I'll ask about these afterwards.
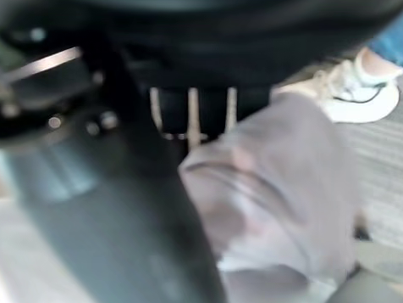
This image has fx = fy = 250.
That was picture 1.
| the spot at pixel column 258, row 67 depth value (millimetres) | 68 |
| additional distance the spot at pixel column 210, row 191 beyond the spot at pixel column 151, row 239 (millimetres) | 30 |
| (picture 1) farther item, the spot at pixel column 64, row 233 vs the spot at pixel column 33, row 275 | spot at pixel column 33, row 275 |
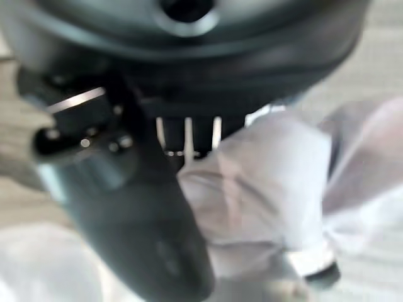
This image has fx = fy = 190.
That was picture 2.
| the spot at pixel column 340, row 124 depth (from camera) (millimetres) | 80 |
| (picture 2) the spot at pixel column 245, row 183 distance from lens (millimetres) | 88 |
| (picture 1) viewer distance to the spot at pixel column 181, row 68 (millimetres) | 69 |
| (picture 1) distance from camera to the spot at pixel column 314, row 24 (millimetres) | 55 |
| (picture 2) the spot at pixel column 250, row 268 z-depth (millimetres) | 96 |
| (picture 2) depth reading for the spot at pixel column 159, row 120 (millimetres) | 82 |
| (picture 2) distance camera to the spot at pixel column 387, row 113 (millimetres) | 73 |
